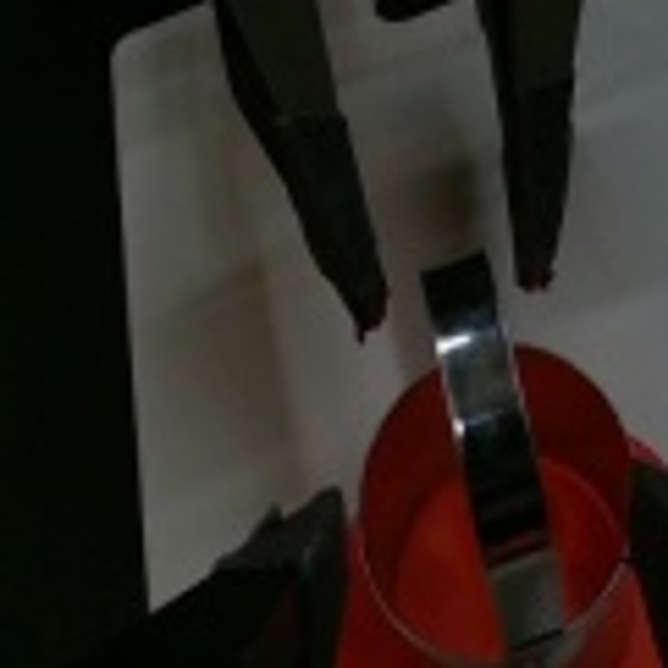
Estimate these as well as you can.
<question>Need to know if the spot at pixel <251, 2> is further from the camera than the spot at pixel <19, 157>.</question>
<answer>No</answer>
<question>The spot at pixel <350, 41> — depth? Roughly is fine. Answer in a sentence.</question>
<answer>In this image, the depth of the spot at pixel <350, 41> is roughly 30 cm.</answer>
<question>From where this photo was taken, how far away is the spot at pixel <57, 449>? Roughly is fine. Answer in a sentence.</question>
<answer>From the lens, the spot at pixel <57, 449> is about 25 cm away.</answer>
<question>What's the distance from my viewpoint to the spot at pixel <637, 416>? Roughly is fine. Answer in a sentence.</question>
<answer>Seen from the camera, the spot at pixel <637, 416> lies at a depth of 20 cm.</answer>
